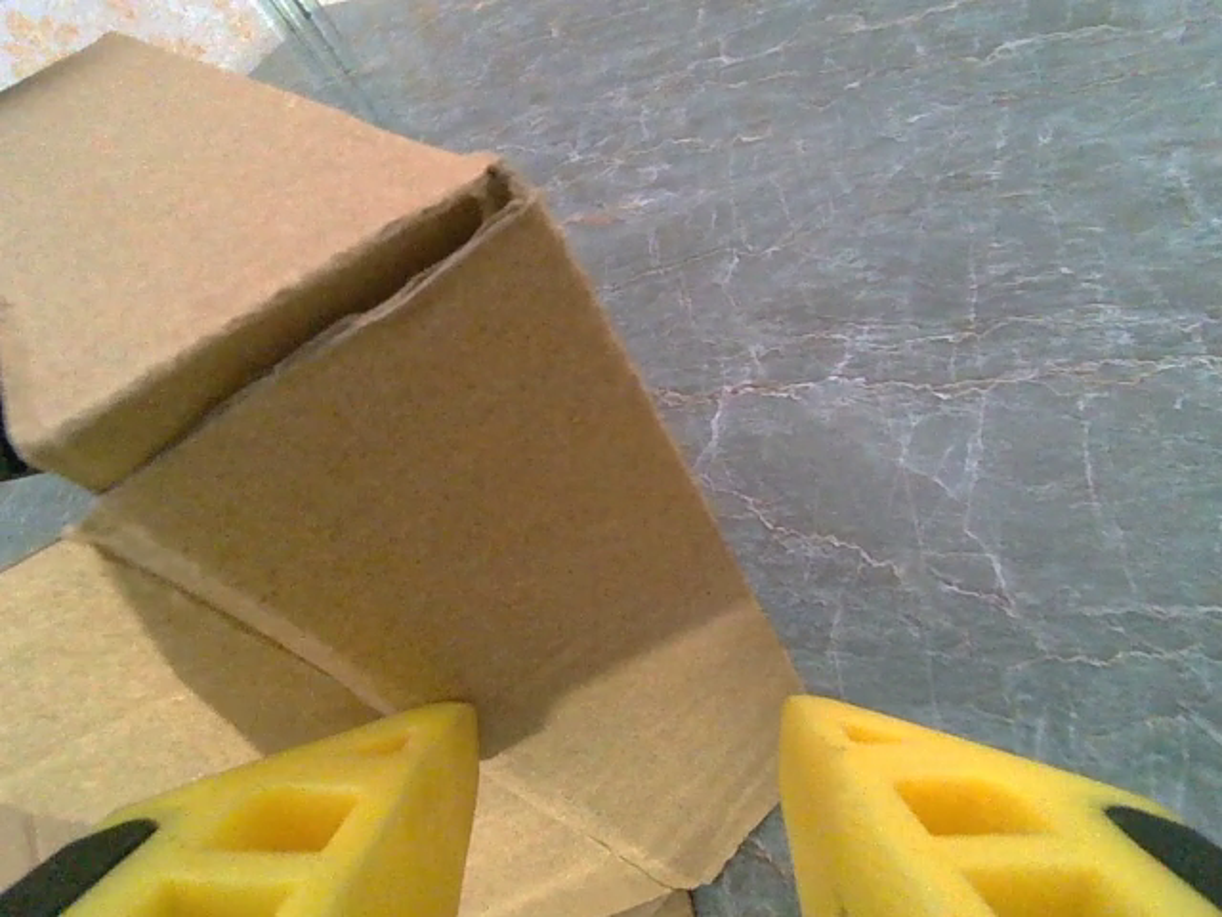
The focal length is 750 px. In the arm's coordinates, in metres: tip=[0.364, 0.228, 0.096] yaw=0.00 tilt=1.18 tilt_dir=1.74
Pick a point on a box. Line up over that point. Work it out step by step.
Box: at (325, 358)
Spot straight below the gripper: (772, 855)
Offset right in the picture ≈ -0.005 m
Offset up in the picture ≈ 0.016 m
Picture right, in the arm's axes = (cos(yaw), sin(yaw)) = (cos(0.00), sin(0.00)) = (1.000, 0.000)
Picture up, in the arm's axes = (-sin(yaw), cos(yaw)) = (0.000, 1.000)
Move = offset right · picture right + offset up · picture up = -0.005 · (1.000, 0.000) + 0.016 · (0.000, 1.000) = (-0.005, 0.016) m
Goal = tip + move = (0.364, 0.228) + (-0.005, 0.016) = (0.359, 0.244) m
Distance to move = √((-0.005)² + 0.016²) = 0.017 m
Lined up before moving (within 0.02 m)? 0.017 < 0.02, so yes
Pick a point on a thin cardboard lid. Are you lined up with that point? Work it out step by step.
Thin cardboard lid: at (188, 205)
Spot straight below the gripper: (772, 855)
Offset right in the picture ≈ -0.027 m
Offset up in the picture ≈ 0.044 m
Picture right, in the arm's axes = (cos(yaw), sin(yaw)) = (cos(0.00), sin(0.00)) = (1.000, 0.000)
Picture up, in the arm's axes = (-sin(yaw), cos(yaw)) = (0.000, 1.000)
Move = offset right · picture right + offset up · picture up = -0.027 · (1.000, 0.000) + 0.044 · (0.000, 1.000) = (-0.027, 0.044) m
Goal = tip + move = (0.364, 0.228) + (-0.027, 0.044) = (0.337, 0.272) m
Distance to move = √((-0.027)² + 0.044²) = 0.052 m
Lined up (within 0.02 m)? 0.052 ≥ 0.02, so no
